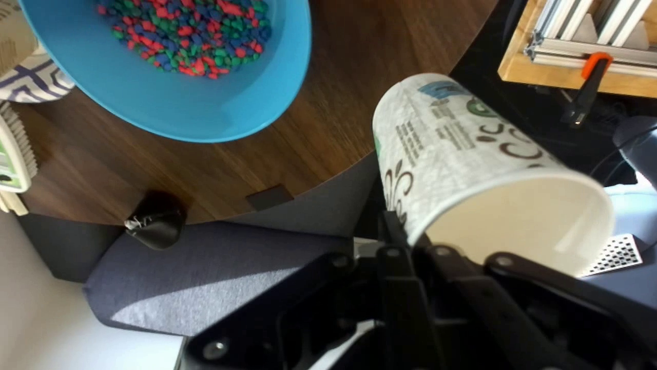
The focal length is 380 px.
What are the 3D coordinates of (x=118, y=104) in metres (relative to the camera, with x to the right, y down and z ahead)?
(-0.159, -0.063, 0.282)

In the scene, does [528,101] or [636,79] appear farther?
[528,101]

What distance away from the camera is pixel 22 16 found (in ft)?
0.948

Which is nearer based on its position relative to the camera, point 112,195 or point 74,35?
point 74,35

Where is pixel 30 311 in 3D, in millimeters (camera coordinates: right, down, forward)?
(-1008, 414, 1261)

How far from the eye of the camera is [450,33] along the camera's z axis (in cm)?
29.5

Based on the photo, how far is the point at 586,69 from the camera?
546mm

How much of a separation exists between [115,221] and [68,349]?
1.136 meters

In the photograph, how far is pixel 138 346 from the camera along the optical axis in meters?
1.337

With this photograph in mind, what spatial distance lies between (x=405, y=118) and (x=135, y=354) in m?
1.479

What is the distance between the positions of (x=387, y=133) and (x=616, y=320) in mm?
120

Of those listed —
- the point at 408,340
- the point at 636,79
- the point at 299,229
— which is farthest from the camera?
the point at 299,229

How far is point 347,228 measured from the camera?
4.928 ft

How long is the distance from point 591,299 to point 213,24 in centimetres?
28.5

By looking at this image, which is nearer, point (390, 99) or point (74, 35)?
point (390, 99)

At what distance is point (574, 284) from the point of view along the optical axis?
0.108m

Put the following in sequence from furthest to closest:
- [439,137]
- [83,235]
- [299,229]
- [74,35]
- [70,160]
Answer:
[299,229] → [83,235] → [70,160] → [74,35] → [439,137]

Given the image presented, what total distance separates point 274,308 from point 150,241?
36.8cm

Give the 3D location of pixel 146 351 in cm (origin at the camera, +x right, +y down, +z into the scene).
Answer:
(-65.2, 57.8, 133.0)

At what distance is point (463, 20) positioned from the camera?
28.9 centimetres

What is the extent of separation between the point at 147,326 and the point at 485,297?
1393 millimetres

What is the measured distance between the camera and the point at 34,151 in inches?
15.52

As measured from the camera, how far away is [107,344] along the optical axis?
131.7 cm
